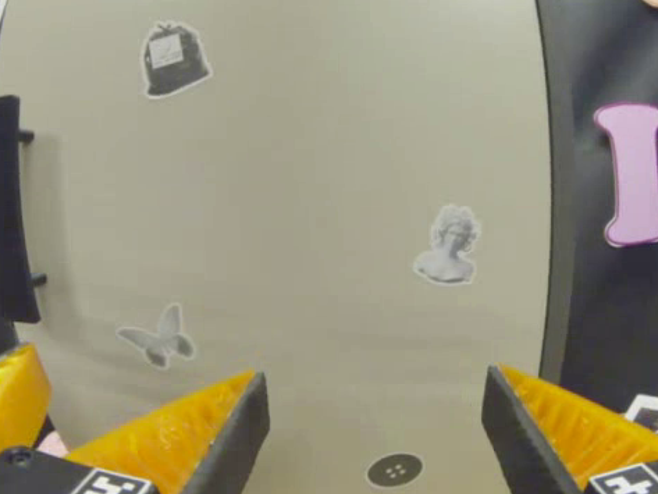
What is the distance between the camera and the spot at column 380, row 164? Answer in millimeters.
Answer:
234 millimeters
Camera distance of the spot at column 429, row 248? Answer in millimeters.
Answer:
241 millimeters
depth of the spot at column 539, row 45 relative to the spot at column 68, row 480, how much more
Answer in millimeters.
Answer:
145 millimeters
